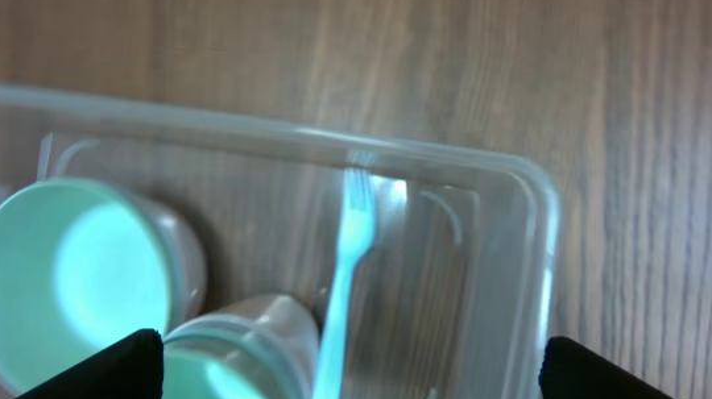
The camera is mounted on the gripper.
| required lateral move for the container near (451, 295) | Right. |
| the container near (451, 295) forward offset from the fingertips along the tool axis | 13.3 centimeters. |
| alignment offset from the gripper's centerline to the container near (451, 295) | Right 5.8 centimeters; down 9.0 centimeters. |
